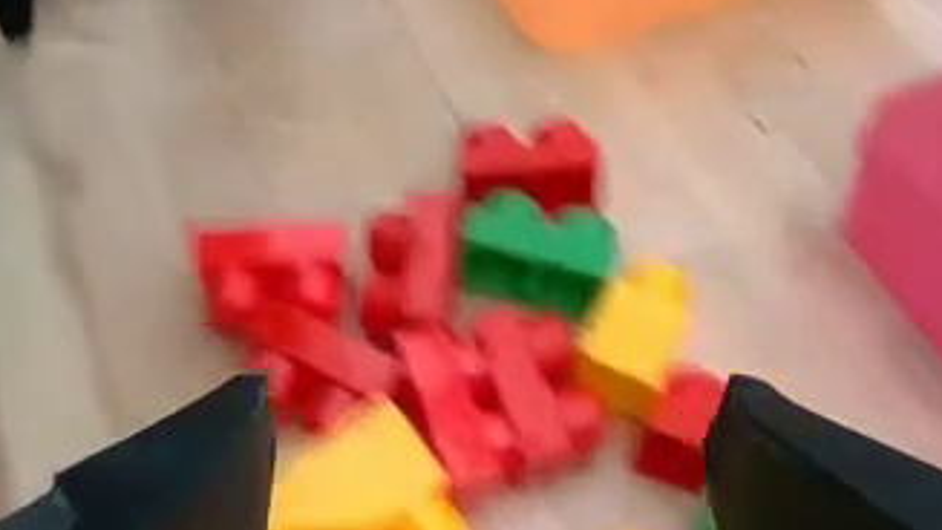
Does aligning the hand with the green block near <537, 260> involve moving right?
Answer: Yes.
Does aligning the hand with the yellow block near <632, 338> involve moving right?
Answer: Yes.
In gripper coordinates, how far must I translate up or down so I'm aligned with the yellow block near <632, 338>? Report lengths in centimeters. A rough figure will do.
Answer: down 10
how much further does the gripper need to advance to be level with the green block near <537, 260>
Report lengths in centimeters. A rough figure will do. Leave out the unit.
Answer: 25
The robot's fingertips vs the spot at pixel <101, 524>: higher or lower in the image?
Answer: Higher.
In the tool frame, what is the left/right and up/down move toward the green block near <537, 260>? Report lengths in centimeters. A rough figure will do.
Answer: right 4 and down 8
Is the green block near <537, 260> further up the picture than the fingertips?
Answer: Yes.
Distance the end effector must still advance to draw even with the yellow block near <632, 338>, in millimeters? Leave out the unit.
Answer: 226
